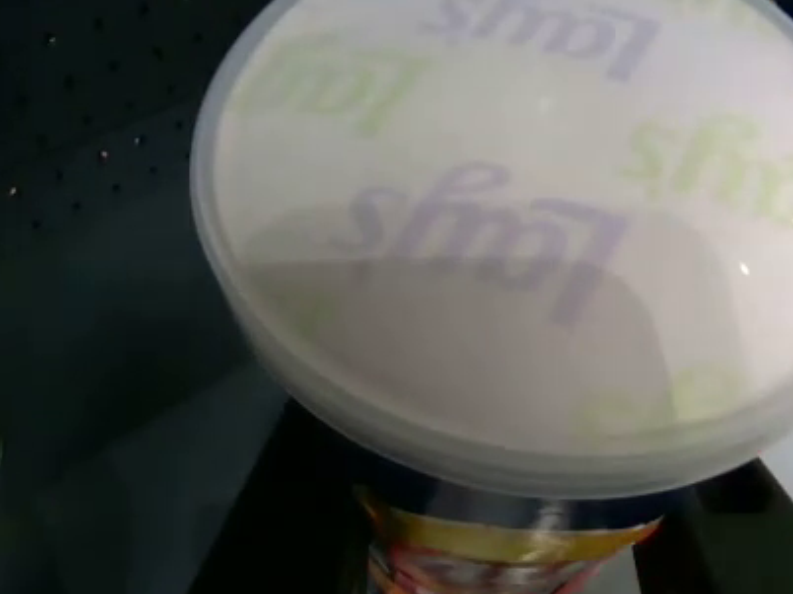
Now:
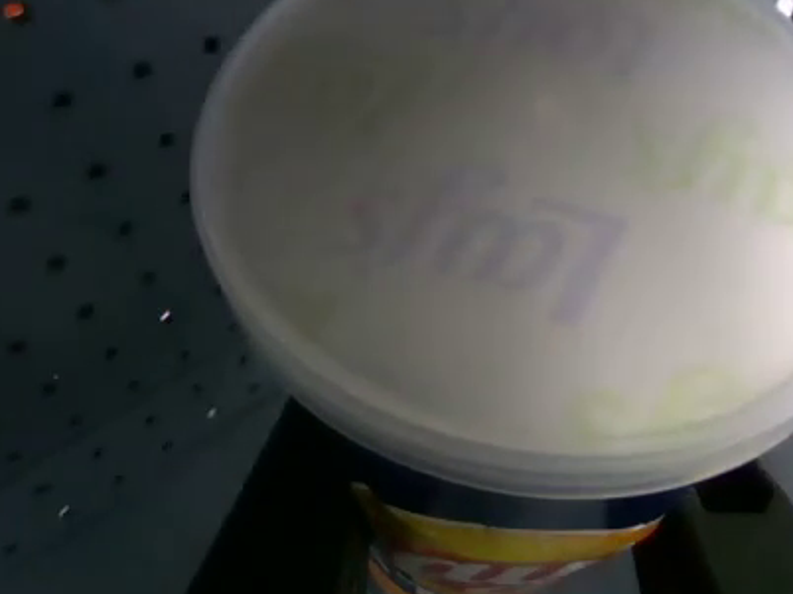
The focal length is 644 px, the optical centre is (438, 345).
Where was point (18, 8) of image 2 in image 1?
out of view
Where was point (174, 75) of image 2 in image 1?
out of view
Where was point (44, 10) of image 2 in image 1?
out of view
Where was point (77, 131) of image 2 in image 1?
out of view
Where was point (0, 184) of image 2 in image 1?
out of view
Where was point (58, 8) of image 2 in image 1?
out of view
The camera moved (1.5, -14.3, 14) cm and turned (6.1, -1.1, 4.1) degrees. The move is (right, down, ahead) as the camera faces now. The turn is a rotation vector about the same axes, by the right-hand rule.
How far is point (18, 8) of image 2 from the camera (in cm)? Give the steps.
Match in image 1: out of view, so can't triangulate
Estimated depth ≈ 18.9 cm
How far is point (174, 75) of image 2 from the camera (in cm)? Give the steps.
Match in image 1: out of view, so can't triangulate
Estimated depth ≈ 23.4 cm
